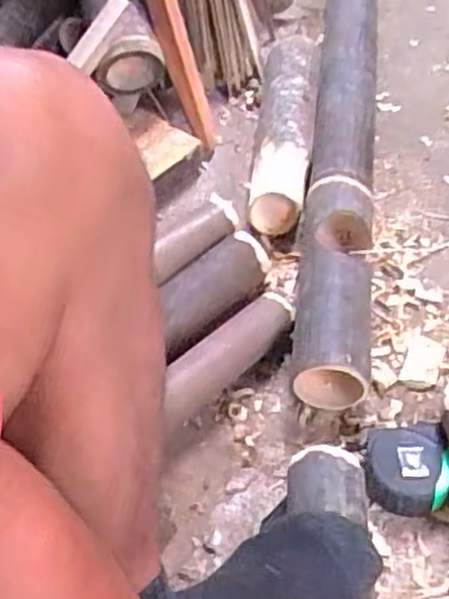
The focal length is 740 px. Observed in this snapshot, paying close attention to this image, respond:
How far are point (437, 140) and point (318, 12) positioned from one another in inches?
12.37

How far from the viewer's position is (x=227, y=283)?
79.6 centimetres

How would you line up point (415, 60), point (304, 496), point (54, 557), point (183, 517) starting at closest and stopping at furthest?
point (54, 557), point (304, 496), point (183, 517), point (415, 60)

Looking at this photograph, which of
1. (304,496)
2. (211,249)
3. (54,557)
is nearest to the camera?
(54,557)

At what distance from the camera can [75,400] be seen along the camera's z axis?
0.387 metres

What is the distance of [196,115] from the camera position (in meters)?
0.985

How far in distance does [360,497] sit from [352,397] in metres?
0.136

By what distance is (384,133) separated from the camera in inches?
39.28

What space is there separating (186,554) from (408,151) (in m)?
0.597

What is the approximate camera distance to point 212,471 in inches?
27.97

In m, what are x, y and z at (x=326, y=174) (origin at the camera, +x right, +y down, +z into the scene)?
(0.115, -0.141, 0.854)

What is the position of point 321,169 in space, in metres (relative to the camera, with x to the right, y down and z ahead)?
(0.111, -0.149, 0.869)

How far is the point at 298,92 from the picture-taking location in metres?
0.955

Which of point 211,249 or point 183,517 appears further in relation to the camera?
point 211,249

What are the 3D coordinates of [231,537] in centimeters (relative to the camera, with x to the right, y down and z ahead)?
(0.6, 21.2, 64.3)

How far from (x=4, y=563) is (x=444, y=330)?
1.966 feet

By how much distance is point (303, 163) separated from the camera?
2.927 ft

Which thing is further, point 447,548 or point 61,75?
point 447,548

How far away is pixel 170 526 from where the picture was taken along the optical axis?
2.232ft

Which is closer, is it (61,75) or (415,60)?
(61,75)

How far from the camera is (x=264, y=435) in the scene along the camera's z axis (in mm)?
717

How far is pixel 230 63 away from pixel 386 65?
9.06 inches
